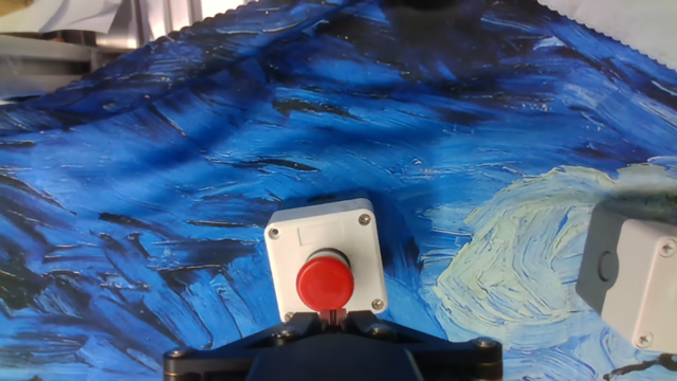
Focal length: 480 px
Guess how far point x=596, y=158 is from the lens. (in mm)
355 mm
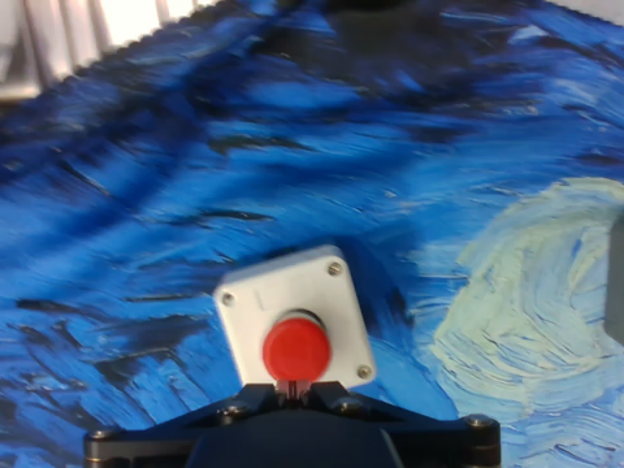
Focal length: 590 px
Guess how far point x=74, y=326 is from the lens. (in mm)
376 mm
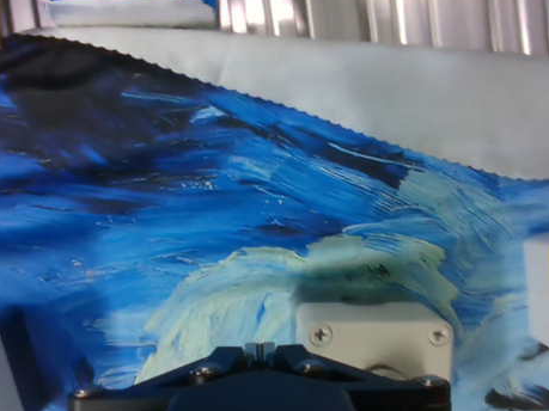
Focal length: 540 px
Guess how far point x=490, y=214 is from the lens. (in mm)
355 mm
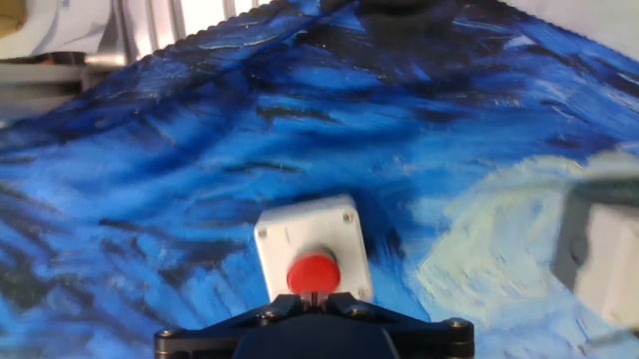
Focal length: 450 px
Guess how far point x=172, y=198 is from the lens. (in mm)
363 mm
